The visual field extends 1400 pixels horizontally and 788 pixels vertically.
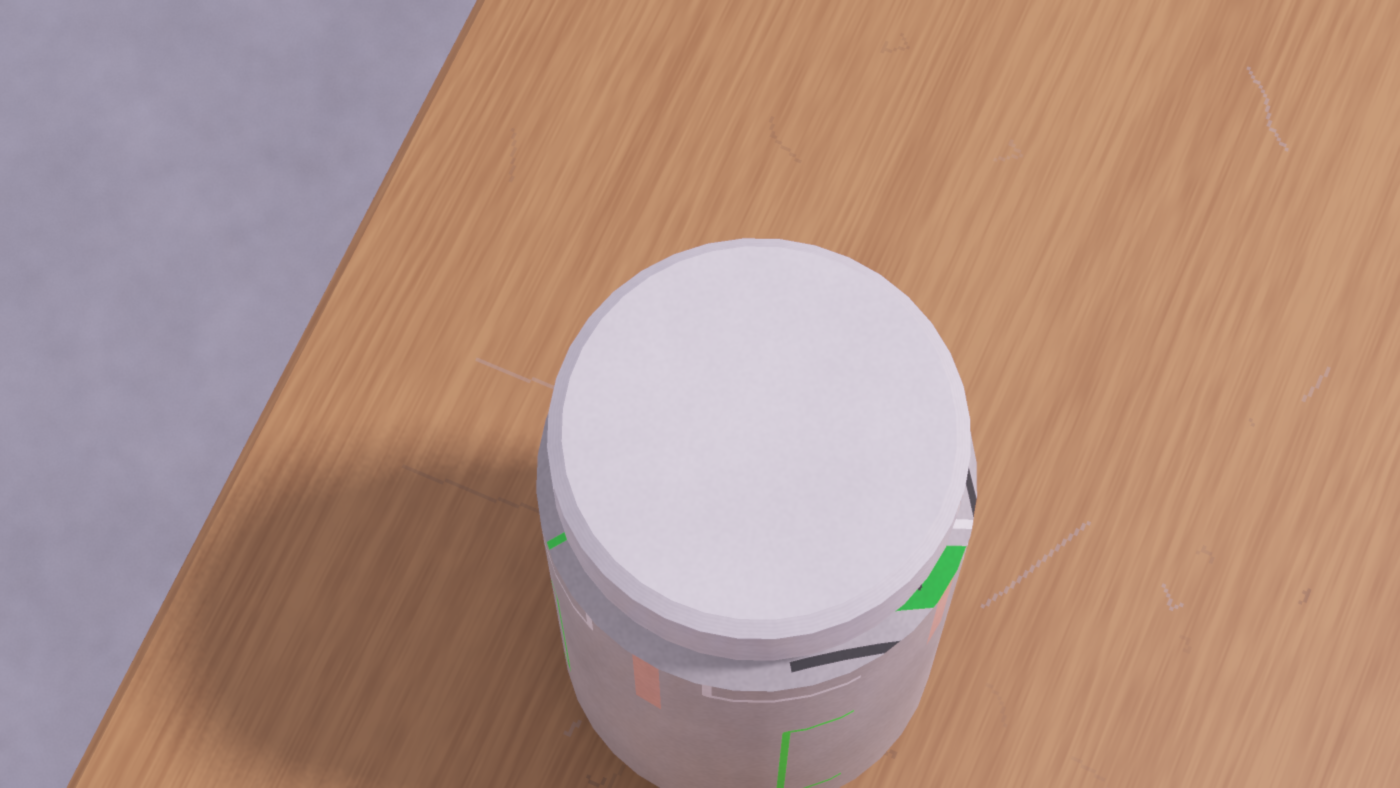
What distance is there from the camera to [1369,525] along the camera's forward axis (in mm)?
480

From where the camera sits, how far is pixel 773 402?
0.376 metres

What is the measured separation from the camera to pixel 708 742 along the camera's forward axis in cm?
41.6

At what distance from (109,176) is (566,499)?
1.053 metres

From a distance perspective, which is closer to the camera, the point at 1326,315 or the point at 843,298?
the point at 843,298

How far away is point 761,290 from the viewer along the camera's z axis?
1.253 feet

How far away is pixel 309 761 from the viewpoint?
1.531ft

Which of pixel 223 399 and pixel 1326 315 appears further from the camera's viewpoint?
pixel 223 399

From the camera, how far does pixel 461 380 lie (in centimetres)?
48.9

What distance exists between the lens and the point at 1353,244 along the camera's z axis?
49.7 cm

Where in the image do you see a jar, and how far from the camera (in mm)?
[754, 514], 371 mm

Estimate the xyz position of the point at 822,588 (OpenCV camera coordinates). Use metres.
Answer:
(0.016, 0.025, 0.368)

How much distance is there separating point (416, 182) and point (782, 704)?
0.148 meters

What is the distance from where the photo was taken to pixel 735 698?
0.388 metres

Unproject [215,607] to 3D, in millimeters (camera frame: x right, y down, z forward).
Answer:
(-80, 35, 475)

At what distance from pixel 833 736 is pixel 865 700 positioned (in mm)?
14

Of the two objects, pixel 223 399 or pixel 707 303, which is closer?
pixel 707 303

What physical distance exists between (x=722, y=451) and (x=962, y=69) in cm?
15.5
